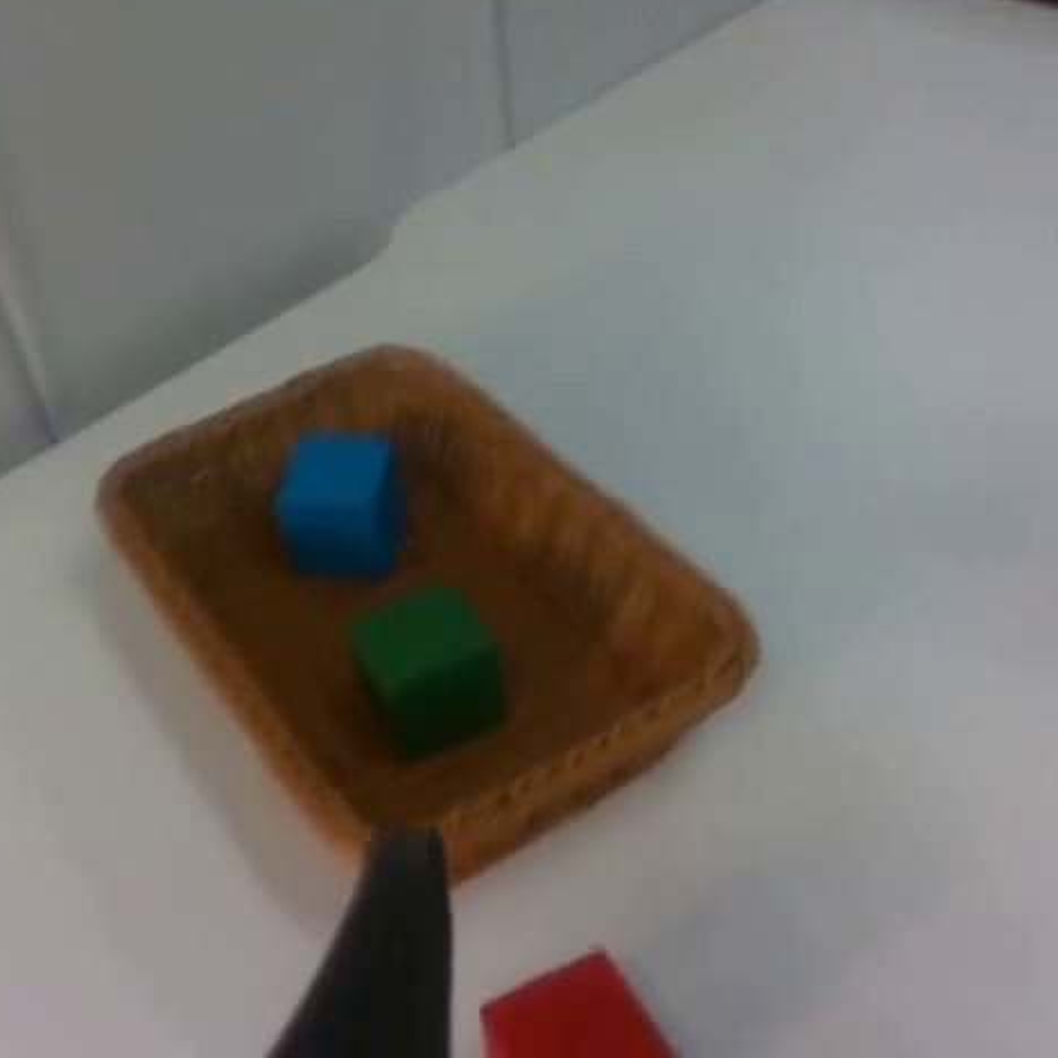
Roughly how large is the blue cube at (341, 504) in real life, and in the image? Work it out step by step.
True size ≈ 6.9 cm
Edges: (341, 435), (341, 575)
Apparent size = 575 − 435 = 140 px
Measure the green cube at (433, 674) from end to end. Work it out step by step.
True size ≈ 6.7 cm
Edges: (399, 597), (463, 739)
Apparent size = √((463 − 399)² + (739 − 597)²) = 156 px
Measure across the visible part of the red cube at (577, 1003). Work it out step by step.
True size ≈ 5.1 cm
Edges: (487, 1003), (640, 1003)
Apparent size = 640 − 487 = 153 px
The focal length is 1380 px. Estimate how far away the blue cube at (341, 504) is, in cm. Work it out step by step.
Depth = focal length × true size ÷ apparent size = 1380 × 6.9 ÷ 140 = 68.0 cm
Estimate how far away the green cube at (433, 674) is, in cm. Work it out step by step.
Depth = focal length × true size ÷ apparent size = 1380 × 6.7 ÷ 156 = 59.3 cm
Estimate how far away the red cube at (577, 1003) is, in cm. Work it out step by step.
Depth = focal length × true size ÷ apparent size = 1380 × 5.1 ÷ 153 = 46.0 cm
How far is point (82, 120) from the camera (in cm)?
76.2
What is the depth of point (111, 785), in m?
0.624
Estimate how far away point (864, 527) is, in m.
0.671
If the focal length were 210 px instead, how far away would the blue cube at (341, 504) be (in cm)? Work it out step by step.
Depth = focal length × true size ÷ apparent size = 210 × 6.9 ÷ 140 = 10.3 cm
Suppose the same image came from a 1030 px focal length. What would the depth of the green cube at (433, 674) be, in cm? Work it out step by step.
Depth = focal length × true size ÷ apparent size = 1030 × 6.7 ÷ 156 = 44.2 cm
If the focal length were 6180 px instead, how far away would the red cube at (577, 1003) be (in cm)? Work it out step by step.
Depth = focal length × true size ÷ apparent size = 6180 × 5.1 ÷ 153 = 206.0 cm
